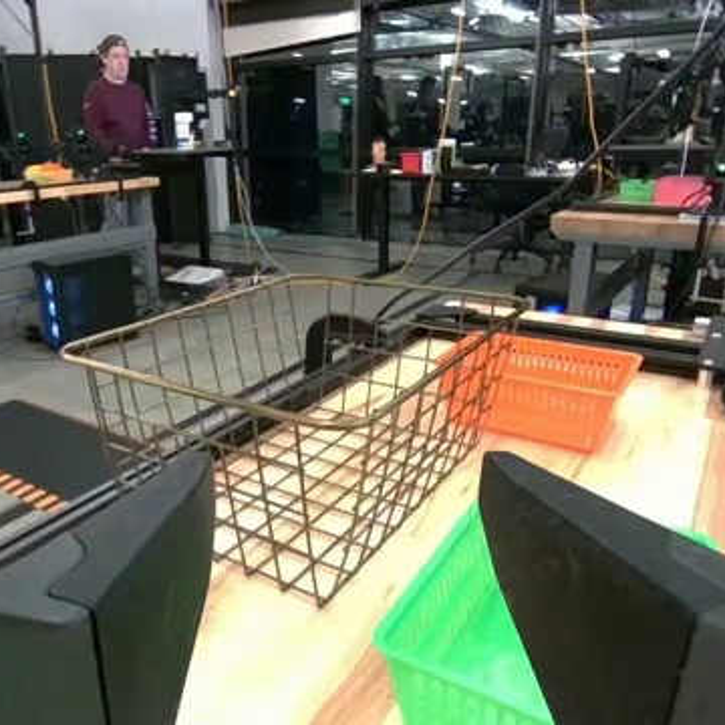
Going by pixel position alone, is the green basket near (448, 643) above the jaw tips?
No.

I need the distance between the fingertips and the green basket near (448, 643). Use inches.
9.5 inches.

